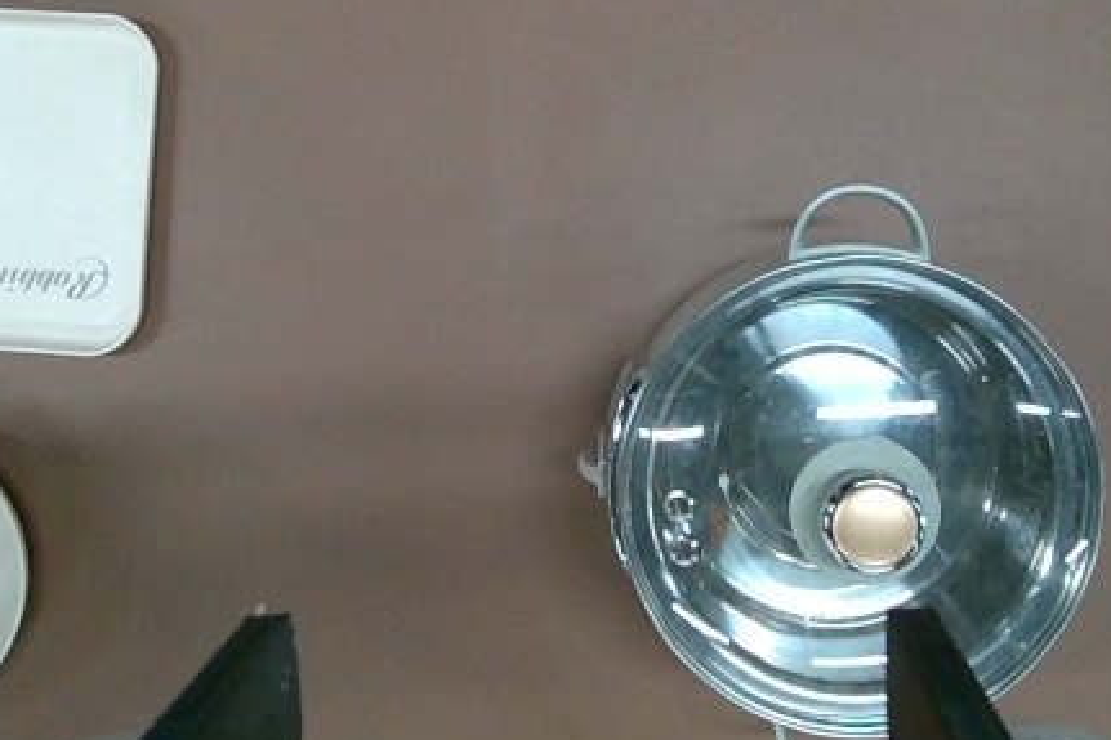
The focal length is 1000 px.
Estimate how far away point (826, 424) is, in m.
0.605
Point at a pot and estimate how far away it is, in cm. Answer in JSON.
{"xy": [741, 473], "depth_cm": 59.8}
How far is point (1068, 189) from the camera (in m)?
0.620
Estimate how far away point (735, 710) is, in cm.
63.2
